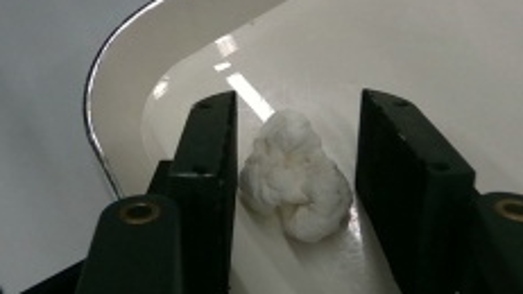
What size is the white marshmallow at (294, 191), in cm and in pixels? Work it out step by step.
Actual span ≈ 2.6 cm
Endpoints: (258, 135), (323, 236)
Span in the image = √((323 - 258)² + (236 - 135)²) = 120 px
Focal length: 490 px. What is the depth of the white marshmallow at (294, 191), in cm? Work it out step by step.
Depth = focal length · actual span / span in the image = 490 · 2.6 / 120 = 10.6 cm
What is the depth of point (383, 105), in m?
0.09
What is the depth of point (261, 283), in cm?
10.3
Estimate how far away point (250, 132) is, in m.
0.12
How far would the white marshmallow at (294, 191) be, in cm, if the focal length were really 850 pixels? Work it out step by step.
Depth = focal length · actual span / span in the image = 850 · 2.6 / 120 = 18.4 cm
